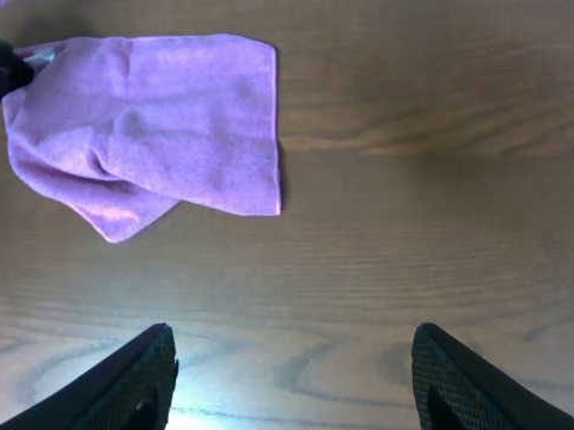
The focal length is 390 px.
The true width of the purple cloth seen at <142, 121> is 24.5 centimetres.
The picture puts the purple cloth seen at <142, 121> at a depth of 34.9 centimetres.
